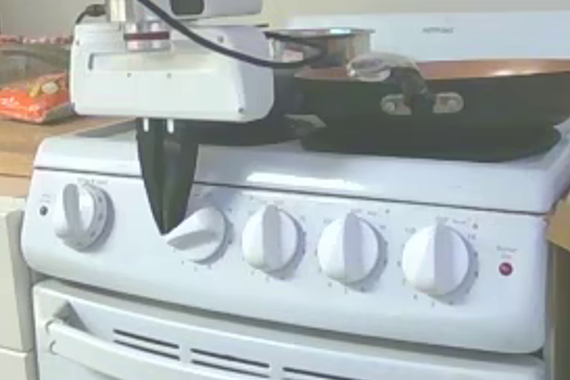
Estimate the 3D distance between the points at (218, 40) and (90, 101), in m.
0.159
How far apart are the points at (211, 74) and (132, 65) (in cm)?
8.7
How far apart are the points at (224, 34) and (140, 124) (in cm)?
12.9
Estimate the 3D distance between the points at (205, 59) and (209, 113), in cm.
4.2
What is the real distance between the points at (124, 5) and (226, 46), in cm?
9.3
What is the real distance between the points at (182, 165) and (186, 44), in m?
0.105
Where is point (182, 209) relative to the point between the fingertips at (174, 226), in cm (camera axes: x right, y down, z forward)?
0.8, -1.5, -0.6
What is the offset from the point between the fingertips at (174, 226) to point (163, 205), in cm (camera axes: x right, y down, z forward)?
-0.7, -1.9, -1.2
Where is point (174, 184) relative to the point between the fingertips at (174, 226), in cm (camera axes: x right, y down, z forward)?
0.3, -3.8, -2.0
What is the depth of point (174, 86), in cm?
65.5
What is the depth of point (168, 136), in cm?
67.4
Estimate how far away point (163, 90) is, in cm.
66.2
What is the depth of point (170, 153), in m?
0.674
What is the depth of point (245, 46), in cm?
62.1
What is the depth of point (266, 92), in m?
0.635
